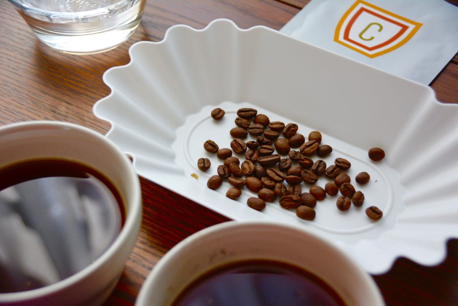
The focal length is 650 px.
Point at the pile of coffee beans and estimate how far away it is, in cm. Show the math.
Location: (282, 166)
Edges: (204, 142), (381, 211)
Apparent size = sqrt((381 - 204)^2 + (211 - 142)^2) = 190 px
True size: about 10.5 cm
Distance = focal length * true size / apparent size = 650 * 10.5 / 190 = 35.9 cm
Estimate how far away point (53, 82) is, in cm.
37.2
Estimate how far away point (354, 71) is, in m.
0.364
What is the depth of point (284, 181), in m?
0.356
